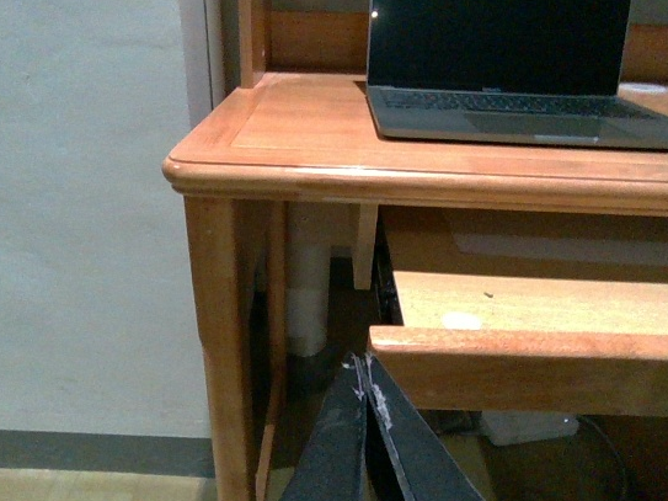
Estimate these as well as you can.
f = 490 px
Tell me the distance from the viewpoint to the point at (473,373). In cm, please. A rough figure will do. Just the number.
28
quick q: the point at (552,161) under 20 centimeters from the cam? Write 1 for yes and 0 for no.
0
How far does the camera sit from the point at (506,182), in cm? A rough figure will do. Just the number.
35
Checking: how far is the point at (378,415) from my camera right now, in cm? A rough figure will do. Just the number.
8
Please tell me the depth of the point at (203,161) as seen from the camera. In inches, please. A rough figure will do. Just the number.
14
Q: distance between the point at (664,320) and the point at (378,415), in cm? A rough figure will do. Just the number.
34
